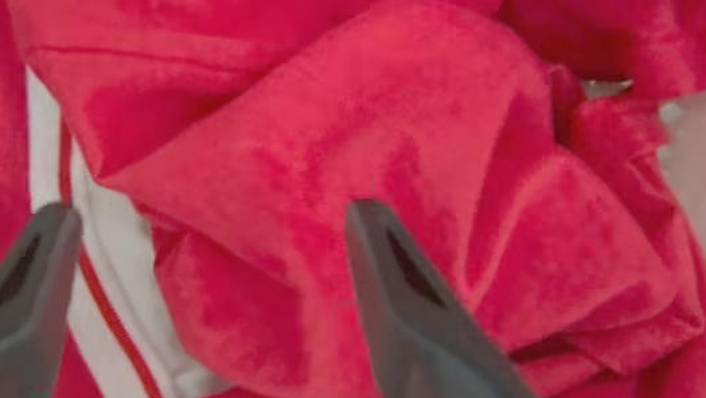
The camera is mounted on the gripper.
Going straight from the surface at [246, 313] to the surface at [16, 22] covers 8.0 centimeters.
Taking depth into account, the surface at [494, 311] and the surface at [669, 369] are 4.1 centimeters apart.
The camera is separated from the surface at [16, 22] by 12.7 centimeters.
